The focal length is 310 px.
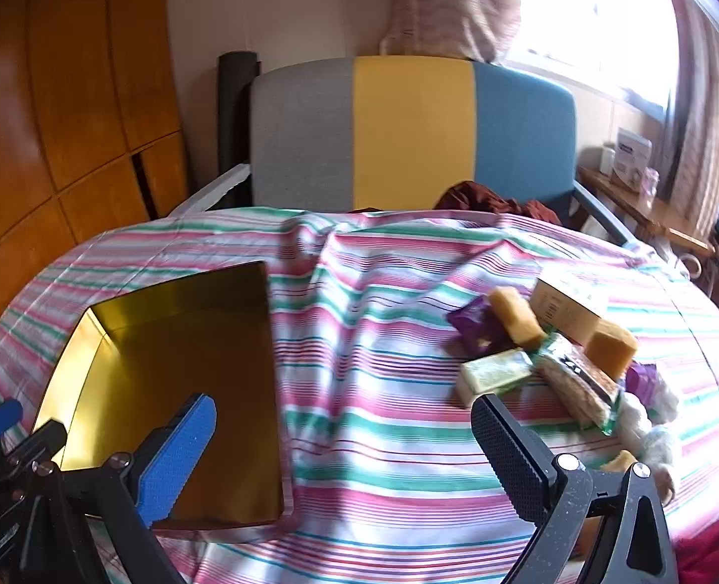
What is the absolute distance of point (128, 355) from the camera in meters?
0.292

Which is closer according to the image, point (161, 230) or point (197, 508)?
point (197, 508)

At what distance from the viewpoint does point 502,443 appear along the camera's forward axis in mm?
83

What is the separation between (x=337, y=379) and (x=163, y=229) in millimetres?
513

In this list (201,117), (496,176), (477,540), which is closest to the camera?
(477,540)

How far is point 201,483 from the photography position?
0.188m

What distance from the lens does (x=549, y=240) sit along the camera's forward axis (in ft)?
1.438

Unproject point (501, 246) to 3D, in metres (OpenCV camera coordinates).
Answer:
(0.212, -0.068, 0.419)

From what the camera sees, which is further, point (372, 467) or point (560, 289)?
point (560, 289)

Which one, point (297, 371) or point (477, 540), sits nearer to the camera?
point (477, 540)

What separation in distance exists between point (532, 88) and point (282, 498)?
3.707 ft

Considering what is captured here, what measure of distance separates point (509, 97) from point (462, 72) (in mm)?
163

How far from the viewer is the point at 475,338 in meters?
0.286

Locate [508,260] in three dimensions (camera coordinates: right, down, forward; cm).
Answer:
(22.4, -4.8, 42.1)

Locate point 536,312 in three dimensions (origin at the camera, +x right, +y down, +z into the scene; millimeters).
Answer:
(222, 23, 338)

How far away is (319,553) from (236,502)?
76 mm

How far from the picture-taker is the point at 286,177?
973 millimetres

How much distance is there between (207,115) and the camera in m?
1.101

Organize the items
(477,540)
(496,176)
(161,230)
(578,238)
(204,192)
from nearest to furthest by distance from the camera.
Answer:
1. (477,540)
2. (578,238)
3. (161,230)
4. (204,192)
5. (496,176)

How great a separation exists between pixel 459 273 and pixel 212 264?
358 mm

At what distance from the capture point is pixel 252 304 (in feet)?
1.172

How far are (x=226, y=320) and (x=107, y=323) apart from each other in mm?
189

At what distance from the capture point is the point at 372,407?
0.241 meters
